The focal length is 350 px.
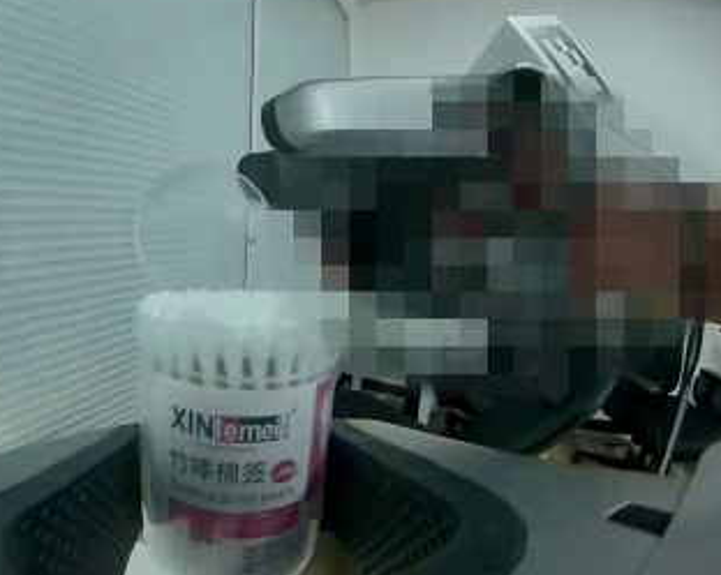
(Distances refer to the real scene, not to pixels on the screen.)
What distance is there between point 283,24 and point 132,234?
0.938 metres

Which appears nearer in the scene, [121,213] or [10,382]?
[10,382]

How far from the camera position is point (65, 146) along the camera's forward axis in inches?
14.69

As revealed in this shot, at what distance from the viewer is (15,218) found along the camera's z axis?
1.030ft

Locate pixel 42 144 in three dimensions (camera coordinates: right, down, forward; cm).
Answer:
(-44.3, -21.3, 33.4)

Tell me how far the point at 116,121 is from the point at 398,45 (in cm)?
185.1

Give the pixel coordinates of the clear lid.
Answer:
(190, 227)

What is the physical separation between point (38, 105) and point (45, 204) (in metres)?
0.156

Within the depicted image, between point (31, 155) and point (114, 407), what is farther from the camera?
point (114, 407)

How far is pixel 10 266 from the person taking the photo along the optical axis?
1.042ft

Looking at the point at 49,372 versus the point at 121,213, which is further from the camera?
the point at 121,213

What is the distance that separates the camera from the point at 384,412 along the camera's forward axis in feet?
4.060

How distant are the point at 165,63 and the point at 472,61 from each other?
1786 millimetres

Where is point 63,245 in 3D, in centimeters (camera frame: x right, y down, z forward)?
(-44.9, -6.1, 40.1)

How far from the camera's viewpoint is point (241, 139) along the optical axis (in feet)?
2.776

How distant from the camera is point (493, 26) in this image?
176.7cm

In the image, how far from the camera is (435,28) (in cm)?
179.2

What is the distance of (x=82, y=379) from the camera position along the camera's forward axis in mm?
468
